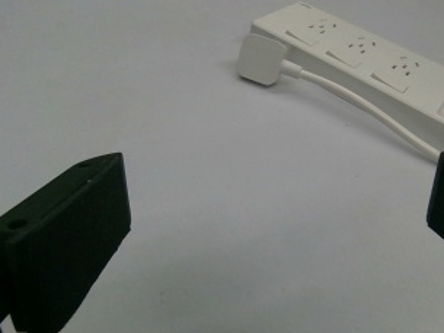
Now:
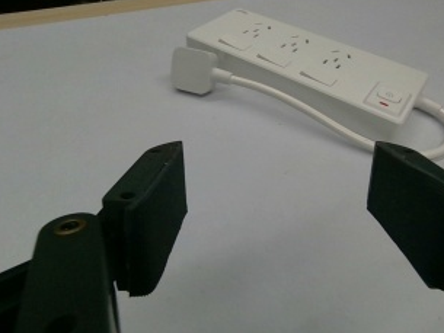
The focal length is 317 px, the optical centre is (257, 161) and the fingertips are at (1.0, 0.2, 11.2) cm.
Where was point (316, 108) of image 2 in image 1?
[388, 113]
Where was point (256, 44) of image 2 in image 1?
[324, 40]
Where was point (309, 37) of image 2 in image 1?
[375, 40]
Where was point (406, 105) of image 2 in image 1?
out of view
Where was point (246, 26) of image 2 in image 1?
[312, 21]
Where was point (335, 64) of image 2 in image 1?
[404, 71]
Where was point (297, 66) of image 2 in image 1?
[367, 68]
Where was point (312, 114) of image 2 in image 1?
[383, 118]
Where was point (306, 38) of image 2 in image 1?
[372, 41]
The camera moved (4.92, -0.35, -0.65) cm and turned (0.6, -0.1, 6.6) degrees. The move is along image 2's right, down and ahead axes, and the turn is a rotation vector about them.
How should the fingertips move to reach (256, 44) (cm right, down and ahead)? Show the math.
Same point in image 1: (324, 40)
Lens distortion: small
With the camera's turn undone = (324, 40) rotated by (-0.6, 0.1, -6.6) degrees = (310, 37)
Disparity in x = 310 - 256 = 54 px
Pixels from centre = 310 - 257 = 53 px
Depth = (focal length * move right - pixels from centre * move ahead) / disparity = (317 * 4.92 - 53 * (-0.65)) / 54 = (1559.64 - (-34.45)) / 54 = 1594.09 / 54 = 29.5 cm
Right of the camera = (x - centre x) * depth / focal length = (256 - 257) * 29.5 / 317 = -0.1 cm
Down from the camera = (y - centre y) * depth / focal length = (44 - 161) * 29.5 / 317 = -10.9 cm
From the fingertips = (right, down, depth) - fingertips = (-0.1, -10.9, 29.5) - (1.0, 0.2, 11.2) = (-1.1, -11.1, 18.3) cm
Between the fingers? no
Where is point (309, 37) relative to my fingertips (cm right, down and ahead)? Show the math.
Same point in image 1: (375, 40)
Lens distortion: small
With the camera's turn undone = (375, 40) rotated by (-0.6, 0.1, -6.6) degrees = (361, 31)
Disparity in x = 361 - 309 = 52 px
Pixels from centre = 361 - 257 = 104 px
Depth = (focal length * move right - pixels from centre * move ahead) / disparity = (317 * 4.92 - 104 * (-0.65)) / 52 = (1559.64 - (-67.6)) / 52 = 1627.24 / 52 = 31.3 cm
Right of the camera ~ 5.1 cm
Down from the camera ~ -12.4 cm
From the fingertips = (right, down, depth) - fingertips = (5.1, -12.4, 31.3) - (1.0, 0.2, 11.2) = (4.1, -12.6, 20.1) cm
Between the fingers? no
